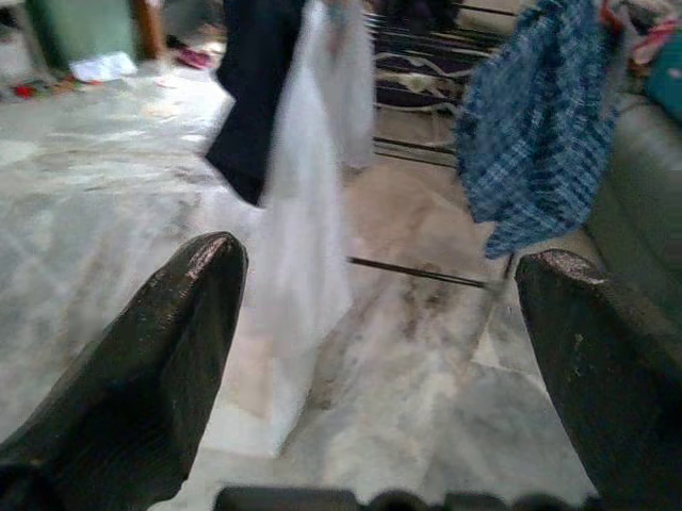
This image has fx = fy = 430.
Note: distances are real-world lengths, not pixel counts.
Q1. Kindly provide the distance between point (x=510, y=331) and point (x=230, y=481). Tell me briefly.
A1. Straight-line distance, point (x=510, y=331) to point (x=230, y=481): 731 millimetres.

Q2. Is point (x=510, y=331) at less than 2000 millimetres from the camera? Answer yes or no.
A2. yes

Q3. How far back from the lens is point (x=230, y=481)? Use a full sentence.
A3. The distance from the camera to point (x=230, y=481) is 756 millimetres.

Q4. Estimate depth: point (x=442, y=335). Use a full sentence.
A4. From the look of it, point (x=442, y=335) is 1067 millimetres from the camera.

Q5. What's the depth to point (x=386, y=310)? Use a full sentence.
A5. The camera sees point (x=386, y=310) at a depth of 1121 millimetres.

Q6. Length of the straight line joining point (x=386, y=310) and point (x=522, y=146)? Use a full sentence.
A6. The straight-line distance between point (x=386, y=310) and point (x=522, y=146) is 662 millimetres.

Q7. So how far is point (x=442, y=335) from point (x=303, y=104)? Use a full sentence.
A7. The segment joining point (x=442, y=335) and point (x=303, y=104) has a length of 816 millimetres.

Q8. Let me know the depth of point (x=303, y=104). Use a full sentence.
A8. The picture puts point (x=303, y=104) at a depth of 383 millimetres.

